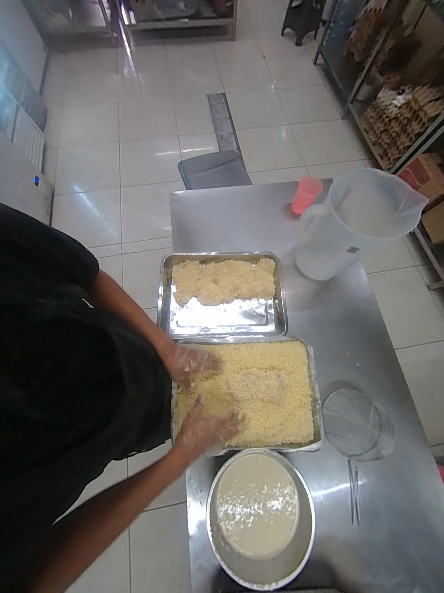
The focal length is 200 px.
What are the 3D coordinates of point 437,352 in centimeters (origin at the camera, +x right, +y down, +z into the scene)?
(151.5, 39.4, 138.0)

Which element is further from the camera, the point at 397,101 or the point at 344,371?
the point at 397,101

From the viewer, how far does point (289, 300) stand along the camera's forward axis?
2.080 feet

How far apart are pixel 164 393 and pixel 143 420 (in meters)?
0.07

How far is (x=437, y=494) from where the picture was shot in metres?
0.51

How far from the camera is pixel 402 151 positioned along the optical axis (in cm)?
153.6

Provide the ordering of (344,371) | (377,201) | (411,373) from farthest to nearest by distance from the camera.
(411,373) > (344,371) > (377,201)

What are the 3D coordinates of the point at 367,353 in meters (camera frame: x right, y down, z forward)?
(0.452, 0.176, 0.609)

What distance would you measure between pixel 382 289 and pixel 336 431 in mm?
1459

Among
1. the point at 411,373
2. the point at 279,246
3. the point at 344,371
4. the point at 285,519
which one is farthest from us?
the point at 411,373

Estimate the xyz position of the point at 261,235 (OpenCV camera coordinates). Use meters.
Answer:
(0.143, -0.221, 0.714)

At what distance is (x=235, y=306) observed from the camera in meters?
0.65

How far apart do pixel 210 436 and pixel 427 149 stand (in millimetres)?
2272

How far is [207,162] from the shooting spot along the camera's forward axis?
123.8cm

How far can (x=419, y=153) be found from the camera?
57.49 inches

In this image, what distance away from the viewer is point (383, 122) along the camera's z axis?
160.5 centimetres

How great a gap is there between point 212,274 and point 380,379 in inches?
23.52

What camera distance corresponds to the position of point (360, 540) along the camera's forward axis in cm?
47.1

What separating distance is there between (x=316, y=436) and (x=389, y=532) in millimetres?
279

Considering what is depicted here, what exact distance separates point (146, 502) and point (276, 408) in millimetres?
322

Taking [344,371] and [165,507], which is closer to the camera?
[344,371]

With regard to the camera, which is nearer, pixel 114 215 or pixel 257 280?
pixel 257 280

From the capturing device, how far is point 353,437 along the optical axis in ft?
1.65
